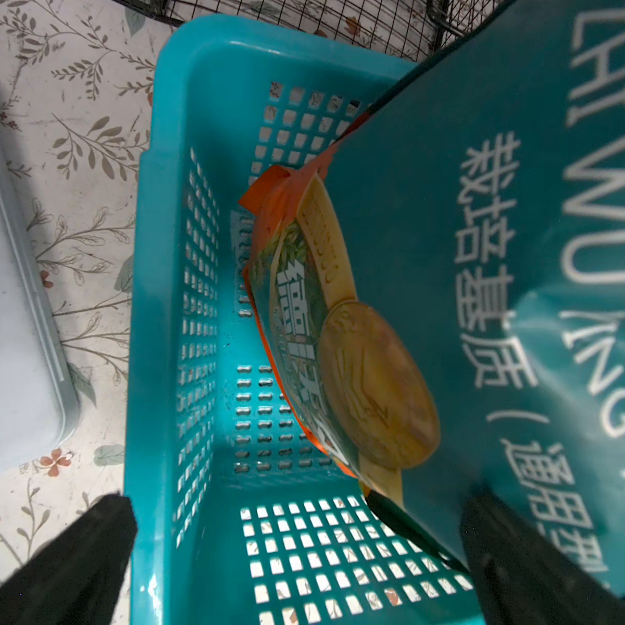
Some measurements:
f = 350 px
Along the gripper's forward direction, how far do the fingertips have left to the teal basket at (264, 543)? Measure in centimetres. 5.9 cm
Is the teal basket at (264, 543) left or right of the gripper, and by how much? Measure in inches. 0.6 in to the left
